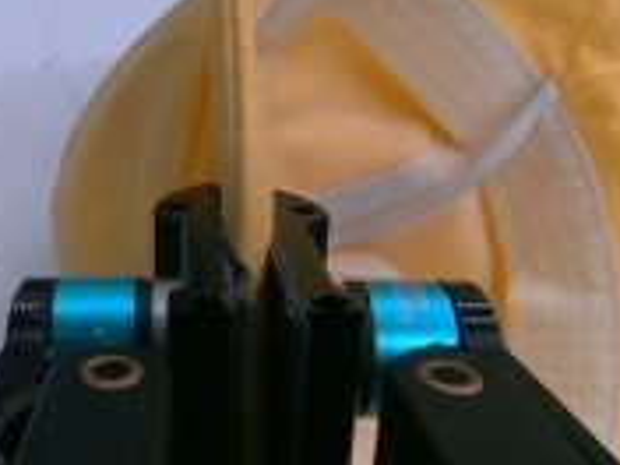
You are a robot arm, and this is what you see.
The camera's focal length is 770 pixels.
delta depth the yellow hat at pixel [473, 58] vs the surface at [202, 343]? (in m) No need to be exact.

0.14

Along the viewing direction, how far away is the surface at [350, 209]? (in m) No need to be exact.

0.23

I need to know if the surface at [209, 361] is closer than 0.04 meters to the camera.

no

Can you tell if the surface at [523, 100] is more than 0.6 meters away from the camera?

no

